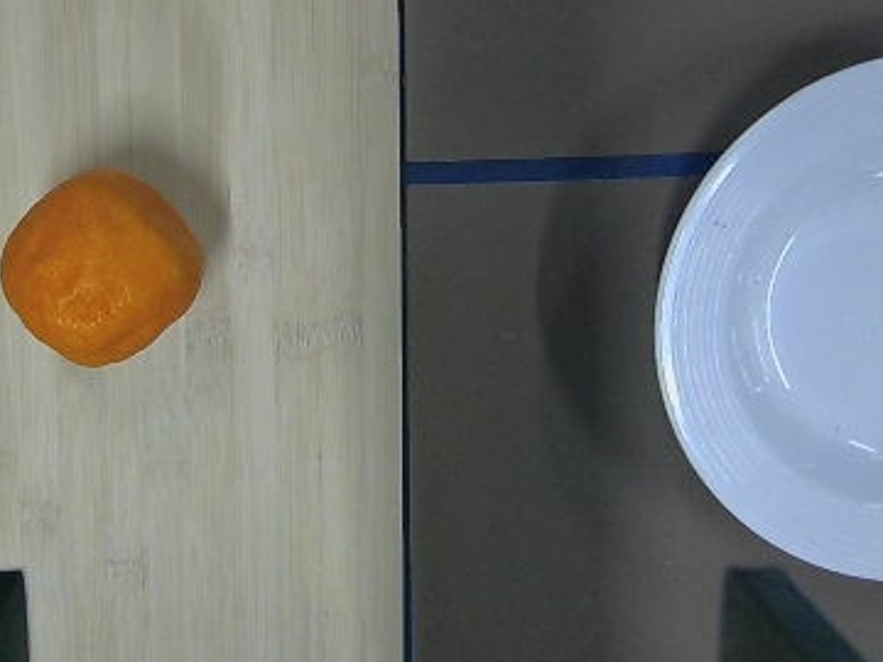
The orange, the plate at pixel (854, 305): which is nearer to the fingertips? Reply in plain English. Closest is the orange.
